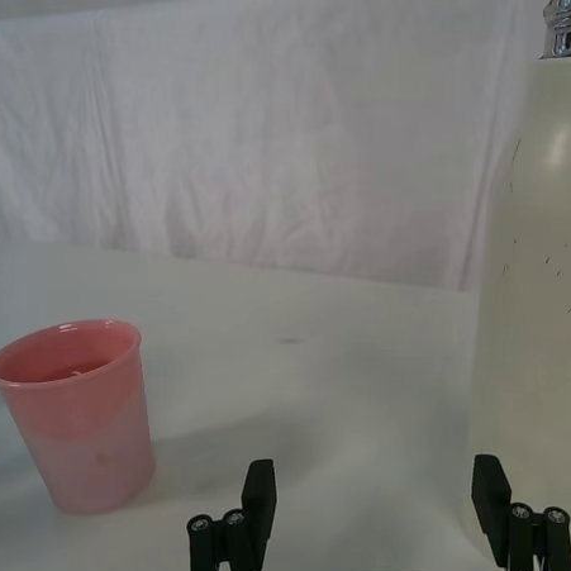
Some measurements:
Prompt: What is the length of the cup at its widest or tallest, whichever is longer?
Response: ~99 mm

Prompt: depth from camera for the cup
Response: ~218 mm

